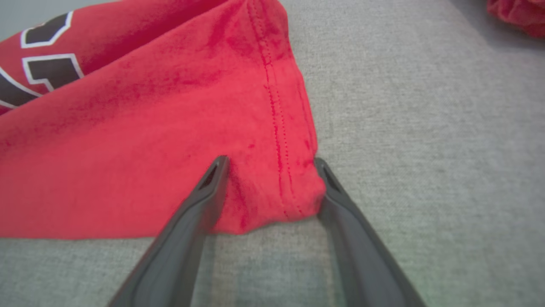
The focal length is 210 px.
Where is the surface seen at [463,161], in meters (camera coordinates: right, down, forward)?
(0.085, 0.005, 0.089)

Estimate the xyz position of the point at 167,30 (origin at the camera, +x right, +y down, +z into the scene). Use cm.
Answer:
(-6.7, -7.7, 13.1)

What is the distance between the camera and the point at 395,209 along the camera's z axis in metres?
0.083

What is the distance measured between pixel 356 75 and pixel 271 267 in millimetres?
112

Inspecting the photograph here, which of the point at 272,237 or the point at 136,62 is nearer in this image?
the point at 272,237

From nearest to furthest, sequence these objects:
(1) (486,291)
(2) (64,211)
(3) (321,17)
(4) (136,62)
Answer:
(1) (486,291) → (2) (64,211) → (4) (136,62) → (3) (321,17)

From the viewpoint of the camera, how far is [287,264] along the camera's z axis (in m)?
0.078

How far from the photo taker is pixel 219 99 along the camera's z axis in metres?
0.123

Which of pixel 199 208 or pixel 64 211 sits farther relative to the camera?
pixel 64 211

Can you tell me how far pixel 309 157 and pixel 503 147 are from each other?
89mm

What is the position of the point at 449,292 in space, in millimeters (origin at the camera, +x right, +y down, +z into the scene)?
(61, 49, 68)

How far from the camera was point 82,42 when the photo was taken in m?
0.120

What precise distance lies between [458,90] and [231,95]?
126mm

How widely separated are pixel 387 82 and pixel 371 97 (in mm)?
16

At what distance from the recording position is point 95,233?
0.299 ft

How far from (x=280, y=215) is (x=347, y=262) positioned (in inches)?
1.15

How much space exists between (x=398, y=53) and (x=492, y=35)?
7.1cm

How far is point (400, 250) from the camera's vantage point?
0.076 metres

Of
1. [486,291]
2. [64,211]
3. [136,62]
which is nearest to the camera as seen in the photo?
[486,291]

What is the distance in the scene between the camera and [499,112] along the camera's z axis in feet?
0.326

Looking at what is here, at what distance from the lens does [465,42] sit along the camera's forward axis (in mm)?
130

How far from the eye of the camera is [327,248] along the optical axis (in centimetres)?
7.9

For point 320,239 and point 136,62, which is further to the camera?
point 136,62
